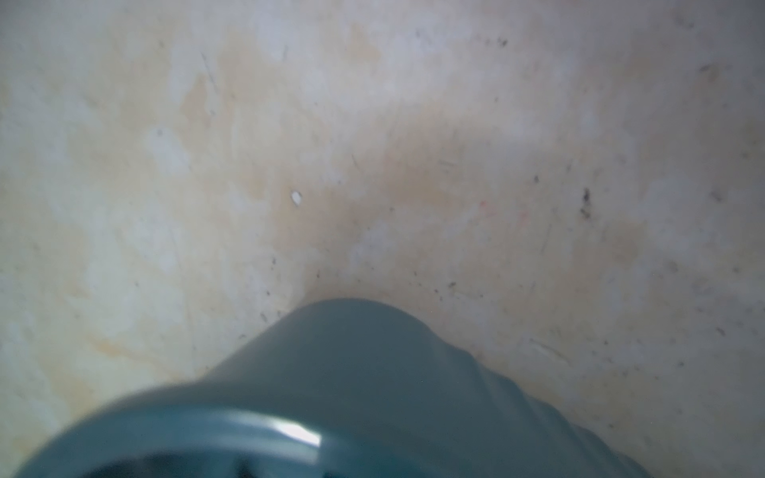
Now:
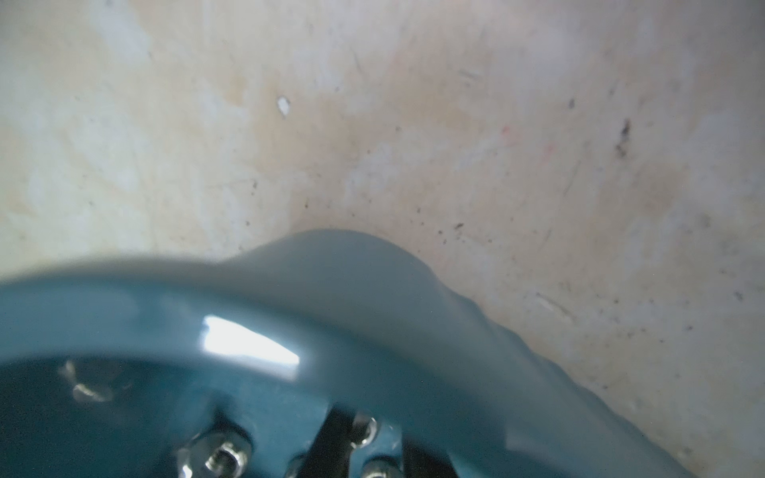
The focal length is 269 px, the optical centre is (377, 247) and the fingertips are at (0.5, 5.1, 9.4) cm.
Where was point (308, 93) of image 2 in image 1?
[316, 187]
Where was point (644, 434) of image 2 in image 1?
[657, 473]
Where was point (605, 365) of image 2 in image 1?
[606, 404]
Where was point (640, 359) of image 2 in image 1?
[639, 396]
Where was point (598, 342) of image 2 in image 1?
[595, 382]
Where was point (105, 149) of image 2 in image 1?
[150, 241]
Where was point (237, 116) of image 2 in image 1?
[258, 208]
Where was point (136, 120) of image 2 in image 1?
[176, 216]
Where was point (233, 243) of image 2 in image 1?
[256, 311]
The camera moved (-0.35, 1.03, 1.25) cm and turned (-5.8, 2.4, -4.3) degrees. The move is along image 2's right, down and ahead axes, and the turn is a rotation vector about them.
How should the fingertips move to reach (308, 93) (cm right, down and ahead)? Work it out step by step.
Match in image 1: (316, 187)
Lens distortion: small, but non-square pixels can throw off triangulation
Estimated depth ≈ 7.5 cm
Right of the camera ≈ -1.9 cm
Down from the camera ≈ -4.0 cm
Offset = (right, down, depth) - fingertips = (-1.9, -4.0, 7.5) - (0.5, 5.1, 9.4) = (-2.4, -9.1, -1.9) cm
Is that point where the fingertips would close? no
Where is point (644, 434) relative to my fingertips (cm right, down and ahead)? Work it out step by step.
Match in image 1: (657, 473)
Lens distortion: small
Without the rotation = (657, 473) rotated by (5.8, -2.4, 4.3) degrees = (600, 440)
Shift in x = 600 - 644 = -44 px
Pixels from centre = 600 - 377 = 223 px
Depth = (focal length * move right - pixels from centre * move ahead) / shift = (269 * (-0.35) - 223 * 1.25) / (-44) = (-94.15 - 278.75) / (-44) = -372.9 / (-44) = 8.5 cm
Right of the camera ≈ 8.5 cm
Down from the camera ≈ 5.5 cm
Offset = (right, down, depth) - fingertips = (8.5, 5.5, 8.5) - (0.5, 5.1, 9.4) = (8.0, 0.4, -0.9) cm
Is that point where the fingertips would close? no
